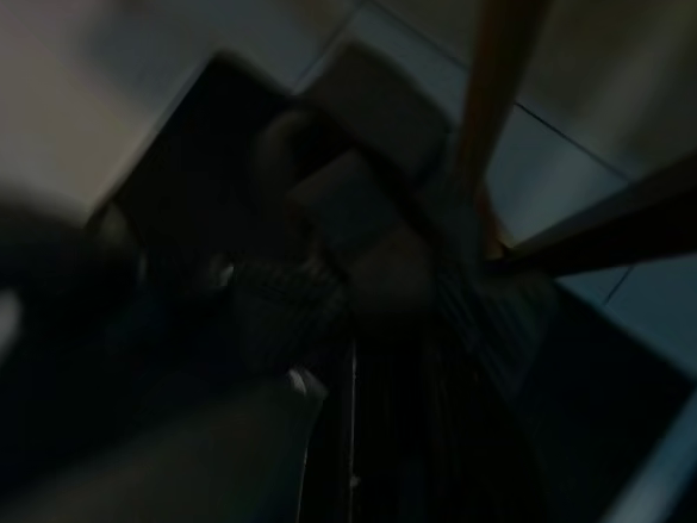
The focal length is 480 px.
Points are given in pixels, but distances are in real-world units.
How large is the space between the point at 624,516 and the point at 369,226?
747mm

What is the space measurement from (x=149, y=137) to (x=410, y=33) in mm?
456

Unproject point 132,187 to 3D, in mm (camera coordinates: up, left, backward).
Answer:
(117, 340, -766)

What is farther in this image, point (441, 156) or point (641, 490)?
point (641, 490)

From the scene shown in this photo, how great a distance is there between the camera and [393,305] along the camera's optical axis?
9.0cm

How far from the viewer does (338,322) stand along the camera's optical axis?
0.101 metres

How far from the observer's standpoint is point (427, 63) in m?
0.767

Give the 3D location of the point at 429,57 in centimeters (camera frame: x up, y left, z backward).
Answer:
(32.9, -13.2, -76.8)

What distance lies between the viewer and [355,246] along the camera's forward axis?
92 mm

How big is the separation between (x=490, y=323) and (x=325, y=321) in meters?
0.033

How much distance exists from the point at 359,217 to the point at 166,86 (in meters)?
0.816

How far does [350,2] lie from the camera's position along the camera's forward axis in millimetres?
795

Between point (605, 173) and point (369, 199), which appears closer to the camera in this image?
point (369, 199)

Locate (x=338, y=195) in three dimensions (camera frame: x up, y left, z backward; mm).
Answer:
(14, 2, -99)

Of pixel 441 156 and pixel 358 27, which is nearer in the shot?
pixel 441 156

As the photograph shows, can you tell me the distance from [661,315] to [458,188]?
2.267 ft

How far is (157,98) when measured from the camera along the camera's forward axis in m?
0.796

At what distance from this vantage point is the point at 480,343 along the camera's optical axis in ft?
0.298

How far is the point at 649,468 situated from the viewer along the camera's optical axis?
63.7 cm

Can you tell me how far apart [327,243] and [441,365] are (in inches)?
1.24

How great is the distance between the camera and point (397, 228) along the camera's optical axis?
9.4 centimetres
